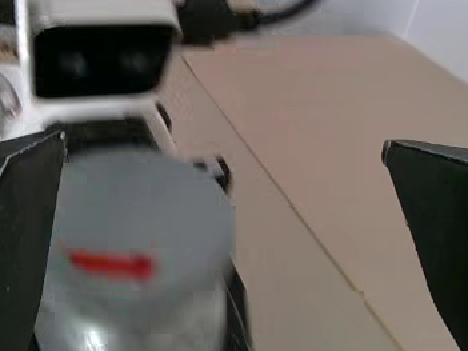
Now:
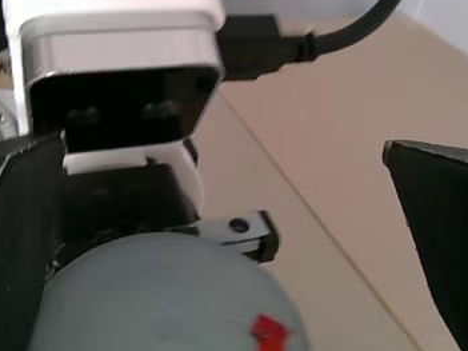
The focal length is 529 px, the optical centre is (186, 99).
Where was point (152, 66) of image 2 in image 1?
[128, 18]
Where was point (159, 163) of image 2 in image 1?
[135, 118]
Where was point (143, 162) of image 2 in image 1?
[122, 116]
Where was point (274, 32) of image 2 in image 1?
[225, 8]
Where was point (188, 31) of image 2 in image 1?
out of view
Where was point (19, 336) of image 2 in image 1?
on the gripper
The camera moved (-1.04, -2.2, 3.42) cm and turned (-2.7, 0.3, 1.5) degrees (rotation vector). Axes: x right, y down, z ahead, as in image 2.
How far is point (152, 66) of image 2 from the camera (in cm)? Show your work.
In image 1: (128, 18)
Lens distortion: small
Corrected for the turn = (128, 18) rotated by (2.7, -0.3, -1.5) degrees = (122, -6)
Shift in y = -6 - 66 = -72 px
Pixels from centre = -6 - 99 = -105 px
Depth = (focal length * move down - pixels from centre * move ahead) / shift = (529 * (-2.2) - (-105) * 3.42) / (-72) = (-1163.8 - (-359.1)) / (-72) = -804.7 / (-72) = 11.2 cm
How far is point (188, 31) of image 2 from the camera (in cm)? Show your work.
In image 1: out of view, so can't triangulate
Estimated depth ~ 11.9 cm
